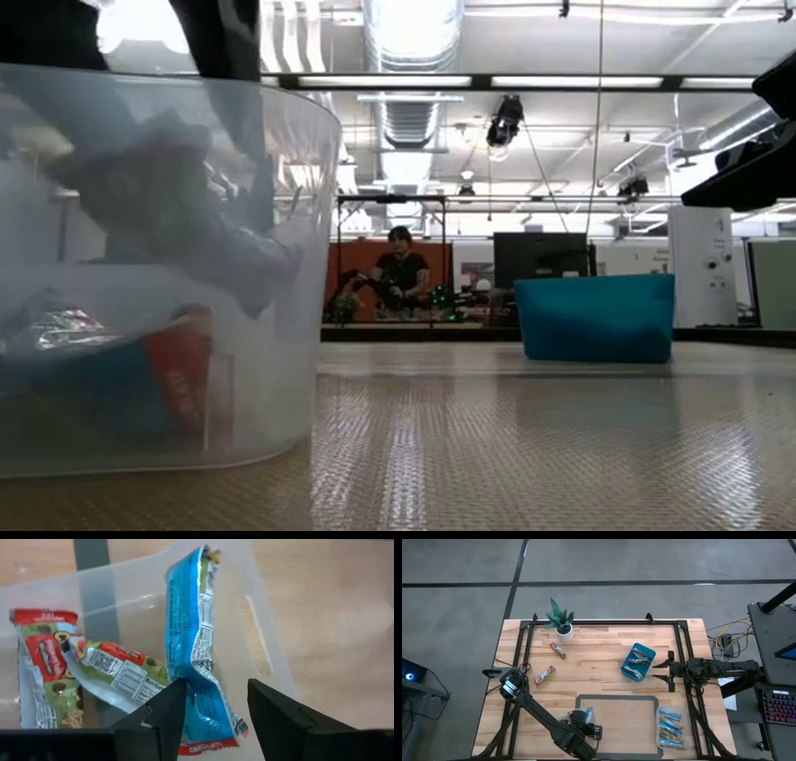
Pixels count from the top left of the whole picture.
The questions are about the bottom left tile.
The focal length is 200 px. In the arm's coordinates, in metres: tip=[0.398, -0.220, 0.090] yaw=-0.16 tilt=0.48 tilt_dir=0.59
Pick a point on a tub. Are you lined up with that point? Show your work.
Tub: pixel (247, 619)
Going straight down, the gripper lands at: (217, 686)
Error right in the image: about 0.073 m
Error up in the image: about 0.050 m
Image right, in the arm's axes = (cos(yaw), sin(yaw)) = (cos(-0.16), sin(-0.16)) = (0.987, -0.159)
Image up, in the arm's axes = (-sin(yaw), cos(yaw)) = (0.159, 0.987)
Move = error right * image right + error up * image up = 0.073 * (0.987, -0.159) + 0.050 * (0.159, 0.987) = (0.080, 0.038) m
Target = tip + move = (0.398, -0.220) + (0.080, 0.038) = (0.478, -0.182) m
Length of the move = sqrt(0.080^2 + 0.038^2) = 0.089 m
Lined up (within 0.02 m)? 0.089 >= 0.02, so no
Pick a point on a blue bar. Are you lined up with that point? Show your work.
Blue bar: pixel (191, 656)
Going straight down, the gripper lands at: (217, 686)
Error right in the image: about -0.016 m
Error up in the image: about 0.017 m
Image right, in the arm's axes = (cos(yaw), sin(yaw)) = (cos(-0.16), sin(-0.16)) = (0.987, -0.159)
Image up, in the arm's axes = (-sin(yaw), cos(yaw)) = (0.159, 0.987)
Move = error right * image right + error up * image up = -0.016 * (0.987, -0.159) + 0.017 * (0.159, 0.987) = (-0.013, 0.019) m
Target = tip + move = (0.398, -0.220) + (-0.013, 0.019) = (0.385, -0.201) m
Length of the move = sqrt((-0.013)^2 + 0.019^2) = 0.023 m
Lined up (within 0.02 m)? 0.023 >= 0.02, so no
